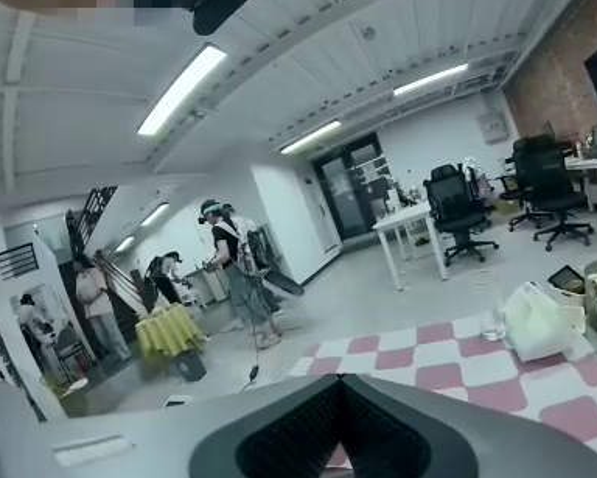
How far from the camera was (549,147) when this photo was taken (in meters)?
1.639

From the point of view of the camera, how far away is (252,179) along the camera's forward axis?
13.292 feet

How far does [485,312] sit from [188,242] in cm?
545.2

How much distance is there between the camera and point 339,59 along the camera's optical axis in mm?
2680

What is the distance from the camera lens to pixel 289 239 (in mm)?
4327

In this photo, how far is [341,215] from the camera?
18.053 ft

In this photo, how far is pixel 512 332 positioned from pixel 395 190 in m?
3.195

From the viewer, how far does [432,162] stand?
4.409 metres

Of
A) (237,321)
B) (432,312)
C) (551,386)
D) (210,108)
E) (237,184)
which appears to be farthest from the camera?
(237,184)

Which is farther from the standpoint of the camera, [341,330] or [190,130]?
[190,130]

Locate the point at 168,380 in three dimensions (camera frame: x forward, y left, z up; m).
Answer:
(2.370, 1.576, -1.584)

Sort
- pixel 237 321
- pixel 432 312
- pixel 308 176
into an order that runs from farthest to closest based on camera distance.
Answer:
pixel 308 176
pixel 237 321
pixel 432 312

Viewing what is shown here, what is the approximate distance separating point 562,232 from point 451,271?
1312mm

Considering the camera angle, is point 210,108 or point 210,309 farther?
point 210,309

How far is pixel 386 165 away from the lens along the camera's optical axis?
4.871 m

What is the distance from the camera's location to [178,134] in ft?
9.796

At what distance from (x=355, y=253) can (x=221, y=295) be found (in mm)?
3077

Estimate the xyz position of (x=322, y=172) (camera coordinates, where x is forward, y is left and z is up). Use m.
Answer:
(5.577, -0.549, 1.614)

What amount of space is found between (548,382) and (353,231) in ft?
17.518

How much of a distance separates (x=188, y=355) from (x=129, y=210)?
4.116 meters

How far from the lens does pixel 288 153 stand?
521.8 cm

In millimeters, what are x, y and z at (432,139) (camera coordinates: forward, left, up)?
(4324, -2769, 2203)

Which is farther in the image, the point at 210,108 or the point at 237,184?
the point at 237,184
